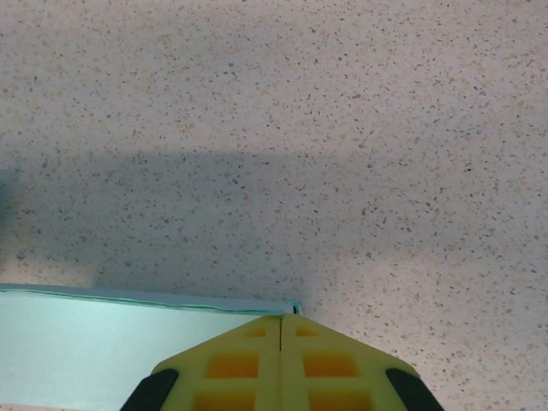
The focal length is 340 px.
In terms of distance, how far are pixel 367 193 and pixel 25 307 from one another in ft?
0.692

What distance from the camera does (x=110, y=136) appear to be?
0.270m

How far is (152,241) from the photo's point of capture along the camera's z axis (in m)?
0.245

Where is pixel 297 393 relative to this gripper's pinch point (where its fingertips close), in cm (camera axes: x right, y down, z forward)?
(0.2, -0.3, -3.7)

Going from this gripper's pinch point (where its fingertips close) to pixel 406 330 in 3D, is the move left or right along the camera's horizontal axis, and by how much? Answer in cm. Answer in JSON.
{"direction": "right", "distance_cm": 8.6}

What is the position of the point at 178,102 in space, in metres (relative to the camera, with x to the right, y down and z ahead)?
(-0.080, -0.088, 0.276)

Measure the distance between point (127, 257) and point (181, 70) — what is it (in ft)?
0.528

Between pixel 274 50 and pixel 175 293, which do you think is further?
pixel 274 50

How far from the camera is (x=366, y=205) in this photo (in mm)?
247

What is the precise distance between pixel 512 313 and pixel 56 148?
1.181ft

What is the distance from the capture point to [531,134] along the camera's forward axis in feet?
0.844

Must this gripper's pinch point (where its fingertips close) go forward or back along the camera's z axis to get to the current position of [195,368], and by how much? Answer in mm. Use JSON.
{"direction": "back", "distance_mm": 29}

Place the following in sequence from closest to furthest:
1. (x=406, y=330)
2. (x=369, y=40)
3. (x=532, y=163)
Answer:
(x=406, y=330) → (x=532, y=163) → (x=369, y=40)

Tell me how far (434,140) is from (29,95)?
33.7 centimetres

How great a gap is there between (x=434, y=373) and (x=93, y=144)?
0.300 meters

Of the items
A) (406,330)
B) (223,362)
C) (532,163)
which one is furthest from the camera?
(532,163)

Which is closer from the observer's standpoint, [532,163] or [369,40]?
[532,163]

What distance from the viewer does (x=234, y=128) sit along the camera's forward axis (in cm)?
26.7

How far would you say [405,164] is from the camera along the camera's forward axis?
0.254m

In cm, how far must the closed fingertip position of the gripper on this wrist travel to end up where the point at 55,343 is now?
10.8

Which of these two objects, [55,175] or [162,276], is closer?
[162,276]

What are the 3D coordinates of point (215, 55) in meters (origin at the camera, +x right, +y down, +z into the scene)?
(-0.052, -0.132, 0.287)

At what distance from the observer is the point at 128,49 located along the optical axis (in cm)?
29.2

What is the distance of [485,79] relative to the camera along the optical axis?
27.2 cm

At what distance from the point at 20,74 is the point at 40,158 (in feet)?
0.286

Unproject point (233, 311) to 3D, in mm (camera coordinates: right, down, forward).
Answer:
(-15, 37, 121)

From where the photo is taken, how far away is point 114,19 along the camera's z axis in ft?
0.989
